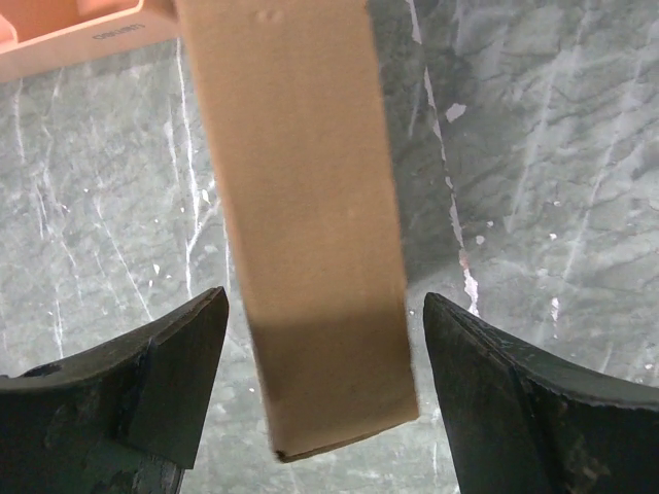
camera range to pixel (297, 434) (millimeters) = 133
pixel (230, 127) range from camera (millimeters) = 113
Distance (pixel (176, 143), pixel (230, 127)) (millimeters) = 139
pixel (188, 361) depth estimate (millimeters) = 121
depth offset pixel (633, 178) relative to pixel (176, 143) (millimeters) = -71
